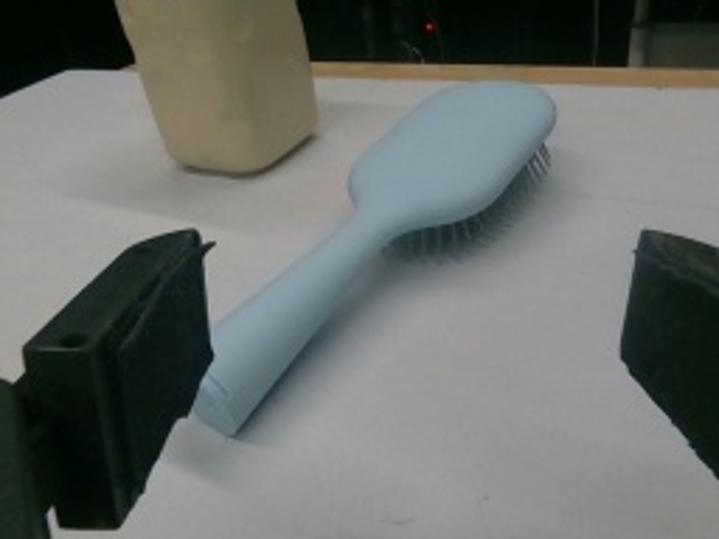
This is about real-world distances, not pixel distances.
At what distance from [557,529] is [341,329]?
0.105 meters

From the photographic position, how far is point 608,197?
28.1cm

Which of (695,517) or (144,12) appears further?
(144,12)

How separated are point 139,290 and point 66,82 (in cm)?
61.7

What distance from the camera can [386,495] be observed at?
0.171 meters

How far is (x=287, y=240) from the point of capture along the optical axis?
11.53 inches

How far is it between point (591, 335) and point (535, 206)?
9.2 centimetres

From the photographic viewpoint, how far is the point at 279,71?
0.344 meters

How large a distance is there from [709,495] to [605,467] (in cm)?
2.5

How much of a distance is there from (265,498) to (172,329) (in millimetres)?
108

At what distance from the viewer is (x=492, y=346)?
213 millimetres

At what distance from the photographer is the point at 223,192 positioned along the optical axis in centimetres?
34.9

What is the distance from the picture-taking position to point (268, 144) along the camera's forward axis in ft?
1.154

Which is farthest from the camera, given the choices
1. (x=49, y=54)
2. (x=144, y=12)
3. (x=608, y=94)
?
(x=49, y=54)

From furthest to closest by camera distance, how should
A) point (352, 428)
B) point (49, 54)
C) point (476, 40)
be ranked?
point (476, 40), point (49, 54), point (352, 428)

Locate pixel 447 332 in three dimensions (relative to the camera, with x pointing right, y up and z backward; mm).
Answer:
(32, -23, -223)

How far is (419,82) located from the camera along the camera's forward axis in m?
0.456

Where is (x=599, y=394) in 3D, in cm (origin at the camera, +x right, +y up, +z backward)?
(7.4, -3.9, -18.9)

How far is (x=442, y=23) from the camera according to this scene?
1.826 metres

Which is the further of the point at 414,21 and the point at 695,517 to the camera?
the point at 414,21

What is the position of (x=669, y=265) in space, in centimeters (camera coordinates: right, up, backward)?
(4.5, 0.1, -8.7)

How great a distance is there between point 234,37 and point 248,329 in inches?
7.24

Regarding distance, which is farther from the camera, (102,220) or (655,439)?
(102,220)
